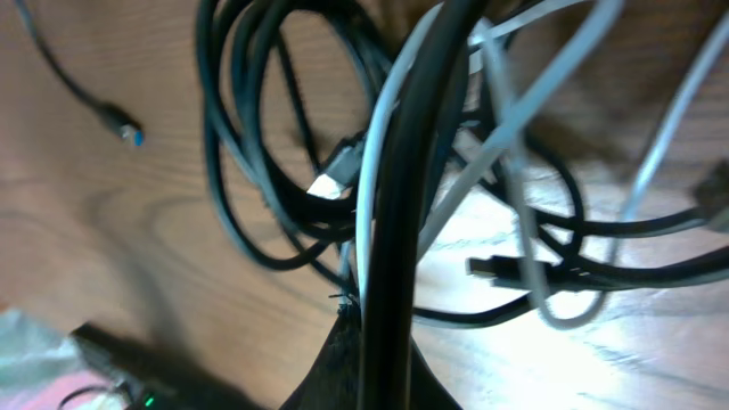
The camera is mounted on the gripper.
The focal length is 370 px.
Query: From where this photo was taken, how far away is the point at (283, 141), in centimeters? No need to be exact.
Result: 19cm
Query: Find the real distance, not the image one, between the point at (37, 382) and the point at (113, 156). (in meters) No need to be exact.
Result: 0.78m
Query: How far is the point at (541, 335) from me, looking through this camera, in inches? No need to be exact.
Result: 6in
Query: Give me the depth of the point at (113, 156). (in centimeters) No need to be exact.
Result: 28cm
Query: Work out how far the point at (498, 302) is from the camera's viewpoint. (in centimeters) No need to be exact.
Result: 17cm
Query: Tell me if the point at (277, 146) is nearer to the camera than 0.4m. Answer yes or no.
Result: yes
